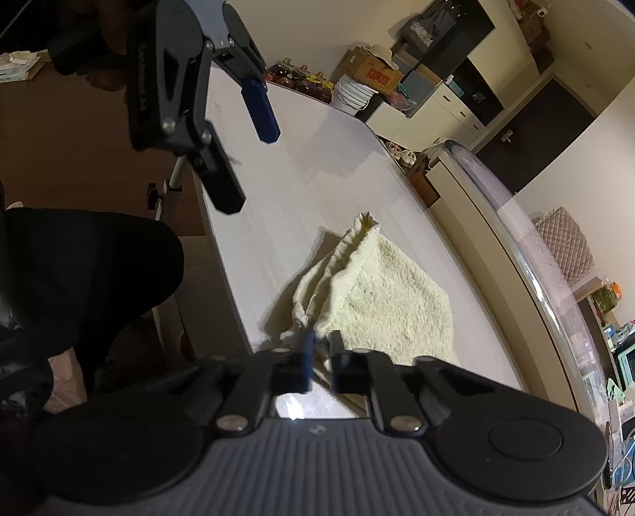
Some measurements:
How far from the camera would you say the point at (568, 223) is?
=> 1.22 metres.
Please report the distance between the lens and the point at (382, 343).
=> 0.20 metres.
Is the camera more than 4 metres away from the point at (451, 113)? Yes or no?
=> No.
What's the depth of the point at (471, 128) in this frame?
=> 2.68 metres.
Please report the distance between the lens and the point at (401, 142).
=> 2.58 metres.
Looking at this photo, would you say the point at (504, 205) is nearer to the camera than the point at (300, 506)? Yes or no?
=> No.
